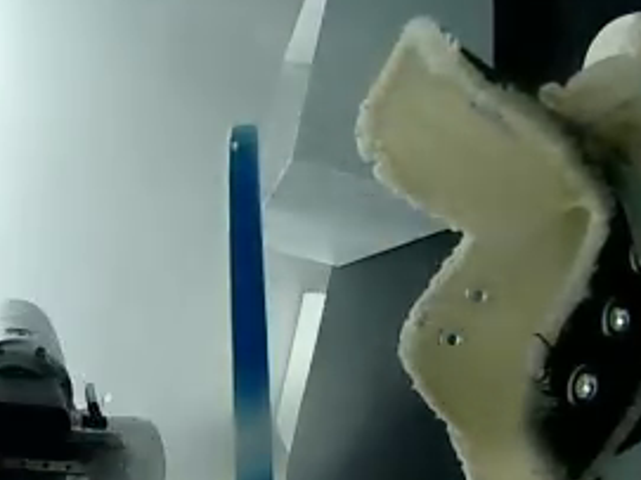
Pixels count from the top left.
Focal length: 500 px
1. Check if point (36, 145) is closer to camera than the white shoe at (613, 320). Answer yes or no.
no
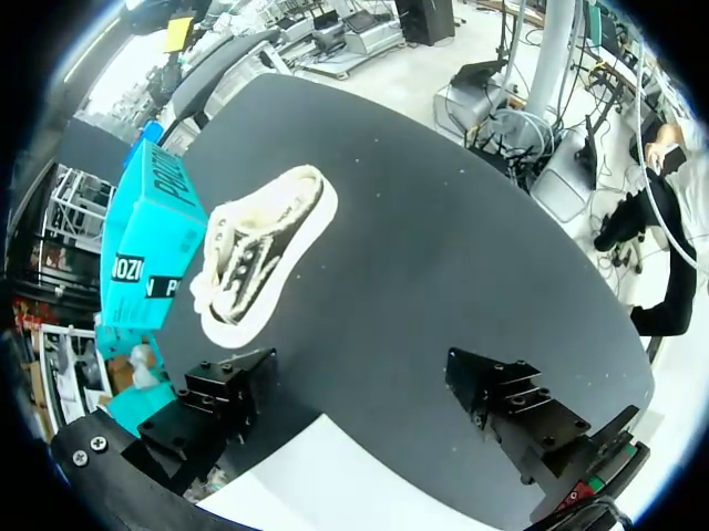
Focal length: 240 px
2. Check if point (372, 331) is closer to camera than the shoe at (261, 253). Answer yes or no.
no
